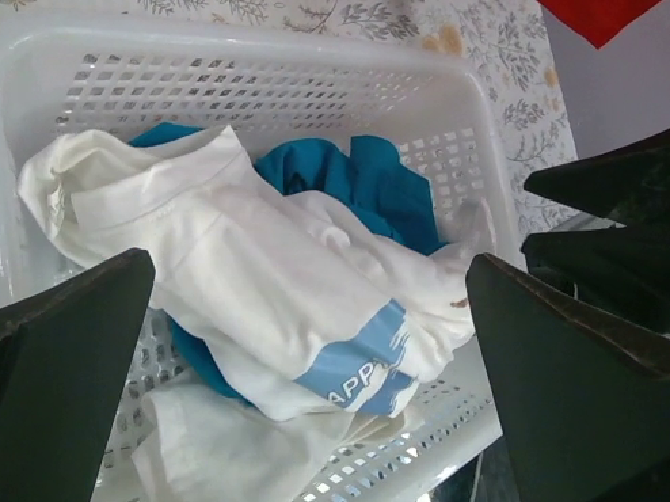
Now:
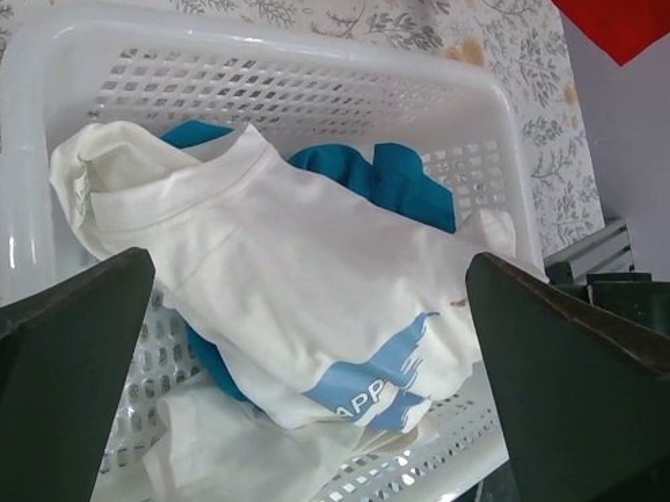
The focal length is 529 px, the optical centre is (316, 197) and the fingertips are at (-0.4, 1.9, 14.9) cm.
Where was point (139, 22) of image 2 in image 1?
[99, 28]
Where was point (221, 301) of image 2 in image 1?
[212, 288]
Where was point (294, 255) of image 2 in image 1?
[279, 241]
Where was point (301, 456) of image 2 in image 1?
[291, 449]
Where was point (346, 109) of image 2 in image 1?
[321, 102]
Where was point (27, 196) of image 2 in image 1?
out of view
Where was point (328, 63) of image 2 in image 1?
[300, 58]
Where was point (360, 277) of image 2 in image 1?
[343, 261]
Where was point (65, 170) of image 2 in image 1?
[38, 184]
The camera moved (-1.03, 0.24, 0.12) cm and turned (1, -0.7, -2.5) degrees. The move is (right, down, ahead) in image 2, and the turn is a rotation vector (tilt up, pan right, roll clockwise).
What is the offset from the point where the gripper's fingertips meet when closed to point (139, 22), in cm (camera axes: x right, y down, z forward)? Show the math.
In image 1: (99, 28)
Lens distortion: small
Without the rotation = (99, 28) rotated by (-1, 0.7, 2.5) degrees = (115, 30)
Shift in x = 115 − 139 = -24 px
Pixels from centre = 115 − 316 = -201 px
Depth = (focal length × move right − pixels from centre × move ahead) ÷ shift = (529 × (-1.03) − (-201) × 0.12) ÷ (-24) = (-544.87 − (-24.12)) ÷ (-24) = -520.75 ÷ (-24) = 21.7 cm
Right of the camera = (x − centre x) × depth ÷ focal length = (139 − 316) × 21.7 ÷ 529 = -7.3 cm
Down from the camera = (y − centre y) × depth ÷ focal length = (22 − 197) × 21.7 ÷ 529 = -7.2 cm
From the fingertips = (right, down, depth) − fingertips = (-7.3, -7.2, 21.7) − (-0.4, 1.9, 14.9) = (-6.9, -9.1, 6.8) cm
Between the fingers? no
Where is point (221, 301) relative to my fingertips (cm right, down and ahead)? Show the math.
In image 1: (212, 288)
Lens distortion: small
Without the rotation = (212, 288) rotated by (-1, 0.7, 2.5) degrees = (214, 293)
Shift in y = 293 − 301 = -8 px, too small to triangulate
Depth by eye ≈ 24.9 cm
Right of the camera = (x − centre x) × depth ÷ focal length = (221 − 316) × 24.9 ÷ 529 = -4.5 cm
Down from the camera = (y − centre y) × depth ÷ focal length = (301 − 197) × 24.9 ÷ 529 = 4.9 cm
From the fingertips = (right, down, depth) − fingertips = (-4.5, 4.9, 24.9) − (-0.4, 1.9, 14.9) = (-4.1, 3.0, 10.0) cm
Between the fingers? no
